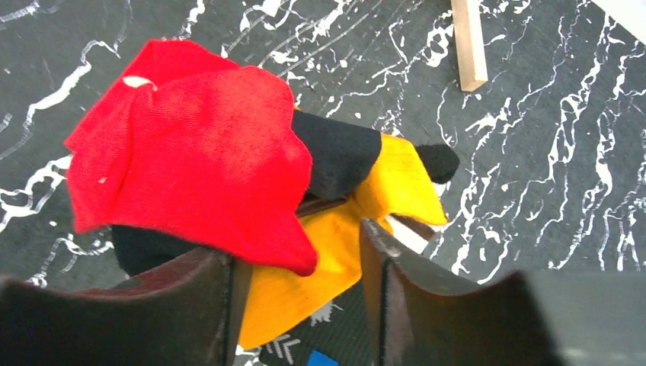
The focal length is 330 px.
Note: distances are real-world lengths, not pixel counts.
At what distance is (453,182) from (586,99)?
192 millimetres

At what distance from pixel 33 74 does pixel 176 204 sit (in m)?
0.23

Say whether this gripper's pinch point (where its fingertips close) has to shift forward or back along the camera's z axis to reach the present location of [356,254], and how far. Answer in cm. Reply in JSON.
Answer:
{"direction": "forward", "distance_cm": 7.6}

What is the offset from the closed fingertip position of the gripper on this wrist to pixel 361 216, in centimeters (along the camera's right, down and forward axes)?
(3.2, 0.2, 6.4)

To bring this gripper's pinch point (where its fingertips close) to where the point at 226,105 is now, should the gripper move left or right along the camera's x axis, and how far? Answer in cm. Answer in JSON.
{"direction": "left", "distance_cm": 2.7}

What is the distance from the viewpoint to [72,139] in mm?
235

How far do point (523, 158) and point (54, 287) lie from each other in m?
0.40

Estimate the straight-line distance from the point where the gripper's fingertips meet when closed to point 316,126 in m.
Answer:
0.06

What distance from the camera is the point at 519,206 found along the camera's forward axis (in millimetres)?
310

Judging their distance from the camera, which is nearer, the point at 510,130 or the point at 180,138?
the point at 180,138

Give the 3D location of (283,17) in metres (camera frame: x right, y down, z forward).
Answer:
(-0.036, -0.148, 0.288)

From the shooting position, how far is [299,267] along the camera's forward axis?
134 mm

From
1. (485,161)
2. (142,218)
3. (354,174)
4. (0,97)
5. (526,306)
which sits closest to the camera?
(526,306)

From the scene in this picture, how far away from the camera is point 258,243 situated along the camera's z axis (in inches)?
4.80

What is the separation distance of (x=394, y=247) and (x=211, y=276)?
55 mm

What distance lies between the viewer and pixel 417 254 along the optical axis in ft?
0.33

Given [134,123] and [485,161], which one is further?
[485,161]

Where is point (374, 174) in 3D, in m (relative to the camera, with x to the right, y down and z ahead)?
(0.030, -0.007, 0.194)

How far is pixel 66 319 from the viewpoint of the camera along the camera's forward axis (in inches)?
1.68

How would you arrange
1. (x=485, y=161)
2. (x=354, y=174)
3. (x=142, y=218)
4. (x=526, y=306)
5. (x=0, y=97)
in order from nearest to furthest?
(x=526, y=306) → (x=142, y=218) → (x=354, y=174) → (x=0, y=97) → (x=485, y=161)

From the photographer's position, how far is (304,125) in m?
0.18

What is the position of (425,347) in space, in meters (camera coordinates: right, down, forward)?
(0.019, 0.030, 0.061)

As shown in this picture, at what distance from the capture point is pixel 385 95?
11.72 inches

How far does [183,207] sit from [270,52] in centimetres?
20.9

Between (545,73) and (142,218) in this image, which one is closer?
(142,218)

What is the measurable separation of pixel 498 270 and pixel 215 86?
0.29m

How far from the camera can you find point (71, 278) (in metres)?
0.23
